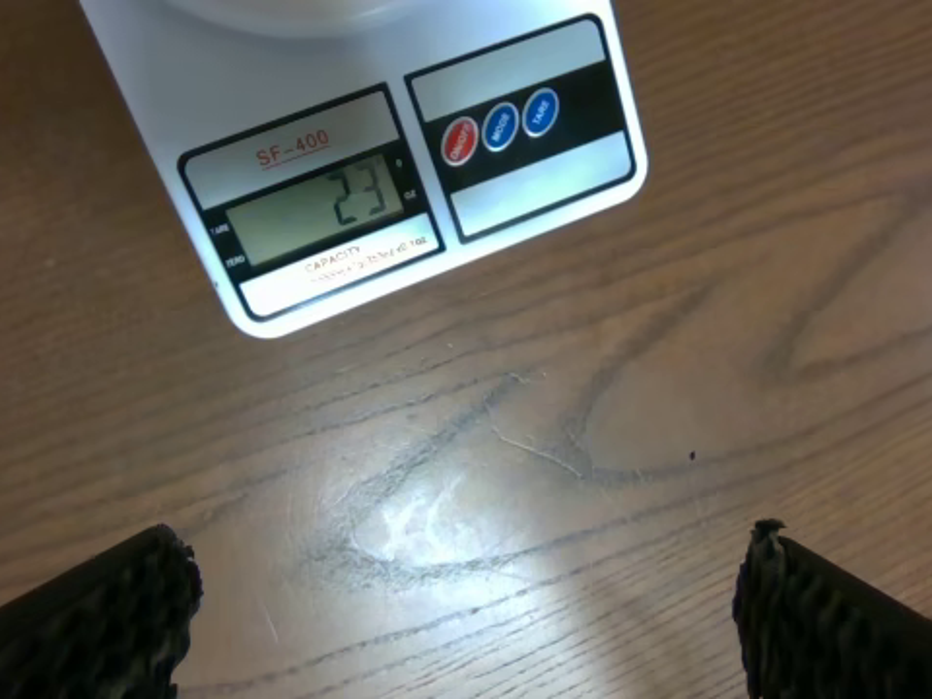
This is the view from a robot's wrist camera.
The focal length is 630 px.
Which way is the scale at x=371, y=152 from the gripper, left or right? I'm going with left.
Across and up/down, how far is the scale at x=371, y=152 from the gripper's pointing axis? Shift 3.1 centimetres to the left and 4.1 centimetres up.
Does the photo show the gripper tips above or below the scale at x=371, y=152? In the photo, the gripper tips are below the scale at x=371, y=152.
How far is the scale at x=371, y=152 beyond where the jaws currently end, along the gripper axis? It's 13.3 centimetres.
